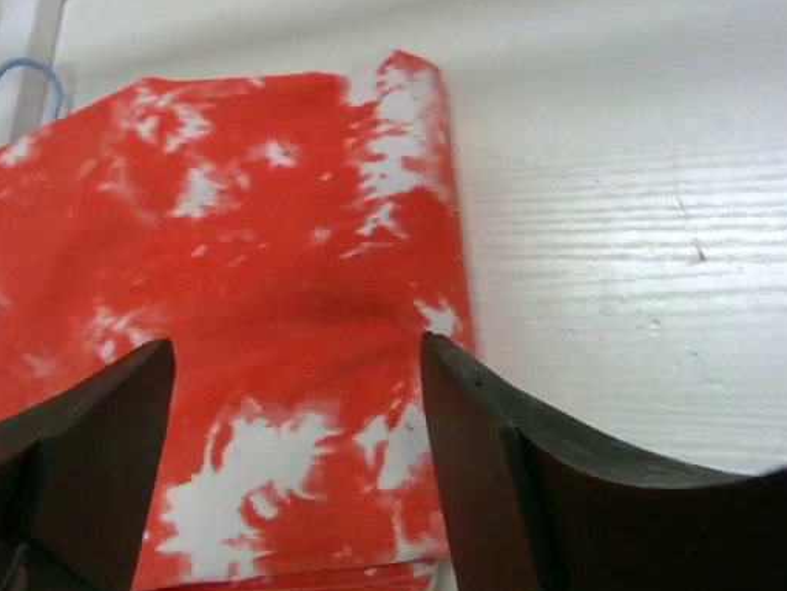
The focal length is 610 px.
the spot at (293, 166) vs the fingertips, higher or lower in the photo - higher
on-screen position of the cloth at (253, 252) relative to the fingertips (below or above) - above
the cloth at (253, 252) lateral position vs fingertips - left 1.9 cm
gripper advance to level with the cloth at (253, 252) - 7.8 cm
